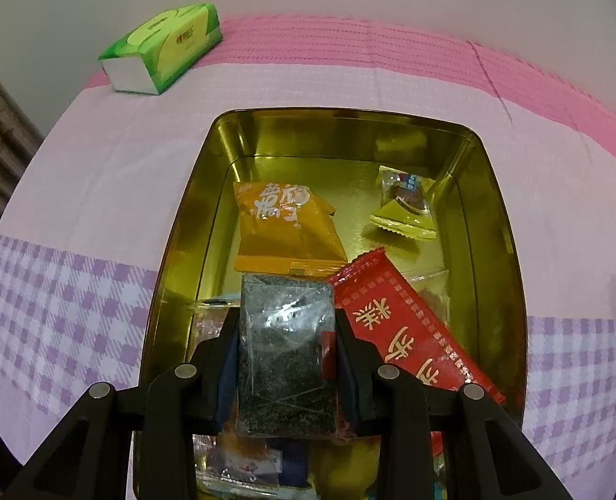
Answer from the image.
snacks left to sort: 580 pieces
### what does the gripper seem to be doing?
picking up or placing a wrapped snack

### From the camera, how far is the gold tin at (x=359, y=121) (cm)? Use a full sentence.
The distance from the camera to the gold tin at (x=359, y=121) comes out to 17.2 cm.

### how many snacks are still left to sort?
there are 580 pieces left to sort.

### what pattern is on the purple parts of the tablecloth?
they have a purple and white checked gingham pattern.

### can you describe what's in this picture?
a shiny gold container holding several wrapped snacks sits on a table with a pink, white and purple cloth. a black gripper is holding a clear-wrapped dark block over it. a green tissue pack lies near the back edge of the table.

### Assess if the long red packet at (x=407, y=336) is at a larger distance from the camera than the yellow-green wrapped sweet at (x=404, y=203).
No.

